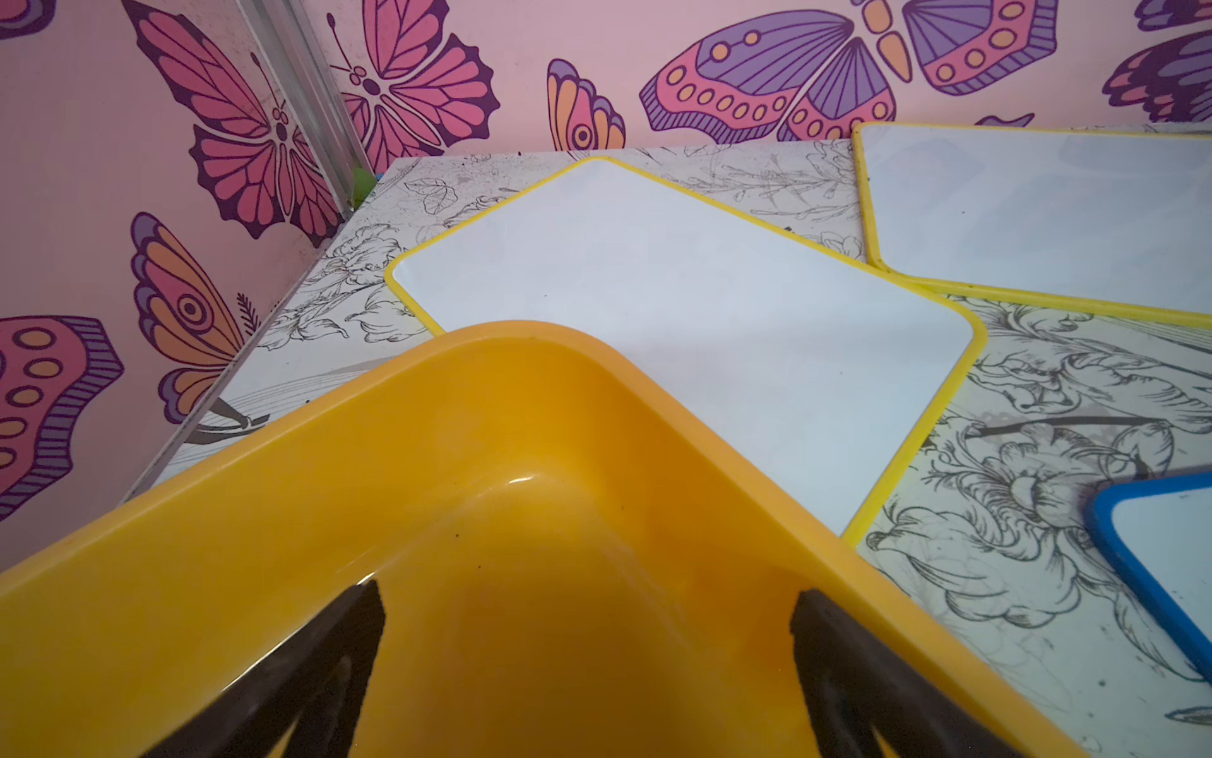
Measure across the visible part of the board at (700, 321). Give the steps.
True size ~ 30.5 cm
Edge pixels: (484, 211), (925, 435)
Apparent size = sqrt((925 - 484)**2 + (435 - 211)**2) = 495 px
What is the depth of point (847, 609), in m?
0.083
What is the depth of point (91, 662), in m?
0.119
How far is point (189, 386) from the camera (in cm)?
29.4
